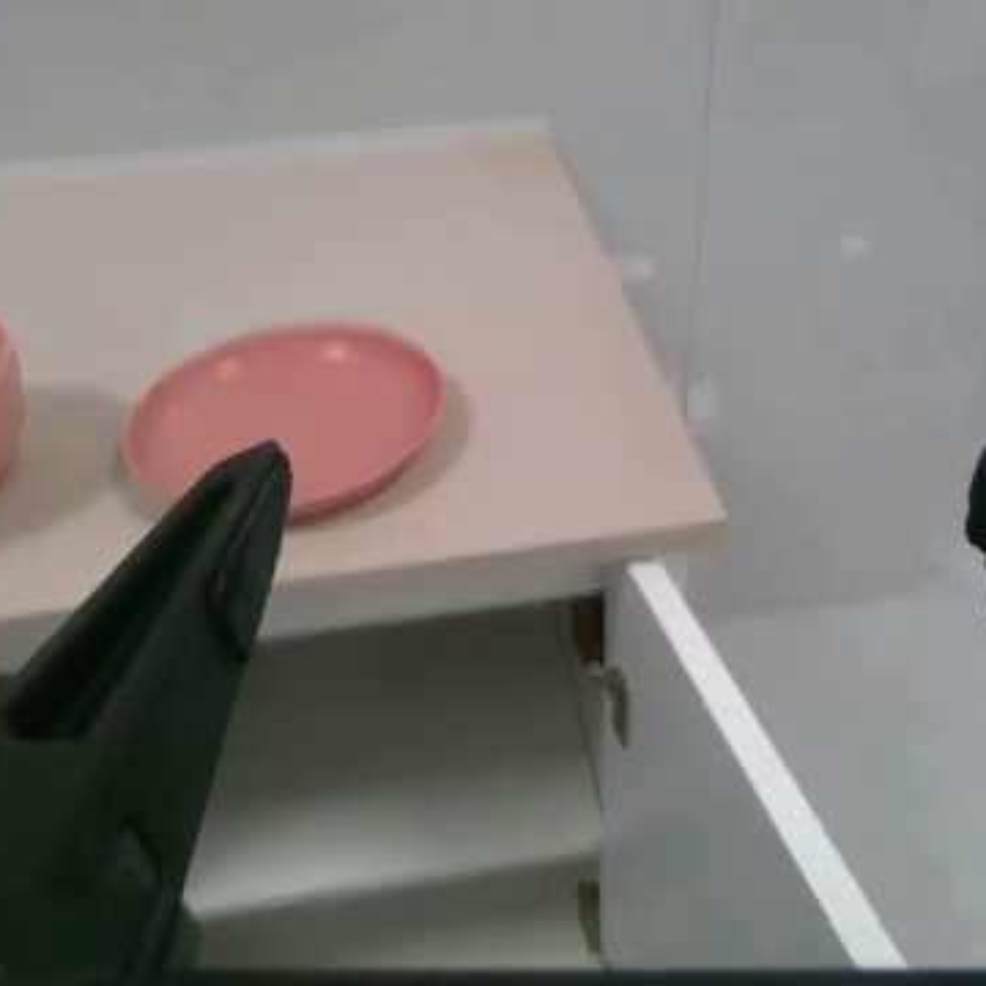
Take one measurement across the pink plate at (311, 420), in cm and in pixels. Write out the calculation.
Actual size ≈ 16.5 cm
Edge pixels: (130, 420), (436, 420)
Size in pixels = 436 - 130 = 306 px
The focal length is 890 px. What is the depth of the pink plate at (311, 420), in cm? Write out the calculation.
Distance = focal length × actual size / size in pixels = 890 × 16.5 / 306 = 48.0 cm
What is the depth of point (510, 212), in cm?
69.3
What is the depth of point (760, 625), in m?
1.33
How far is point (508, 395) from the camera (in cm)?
50.3
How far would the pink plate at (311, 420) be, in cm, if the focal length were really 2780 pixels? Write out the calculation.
Distance = focal length × actual size / size in pixels = 2780 × 16.5 / 306 = 149.9 cm
